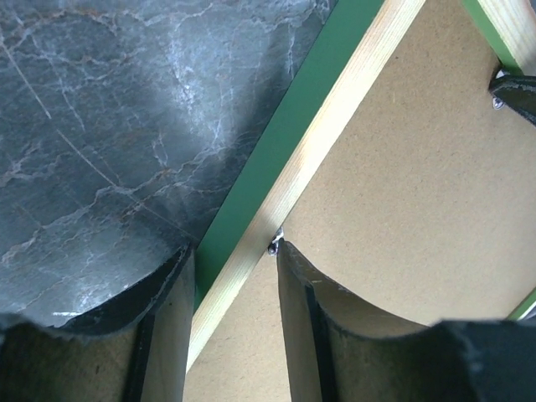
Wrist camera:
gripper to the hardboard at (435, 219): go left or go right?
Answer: Looks like right.
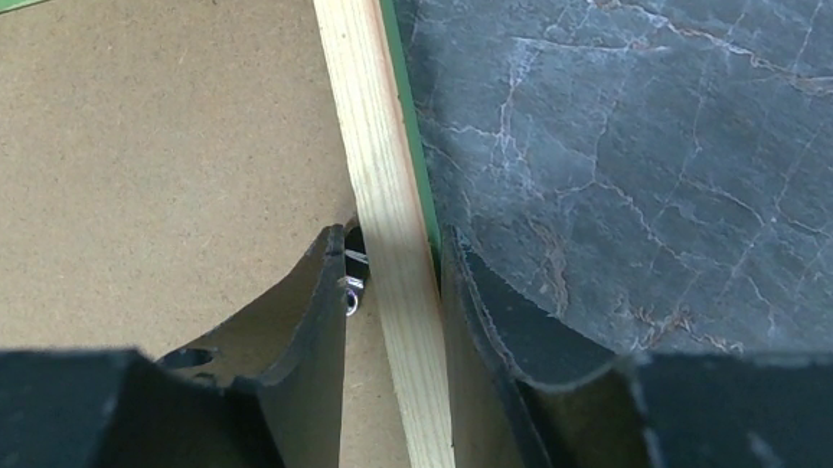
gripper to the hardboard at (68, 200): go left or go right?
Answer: Looks like left.
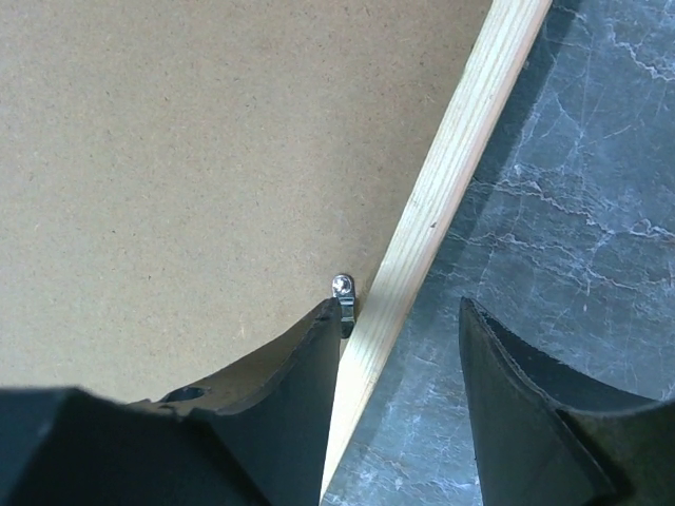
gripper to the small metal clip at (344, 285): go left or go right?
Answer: Looks like left.
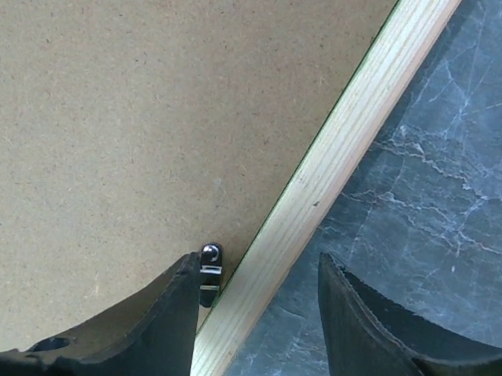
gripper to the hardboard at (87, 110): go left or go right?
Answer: Looks like left.
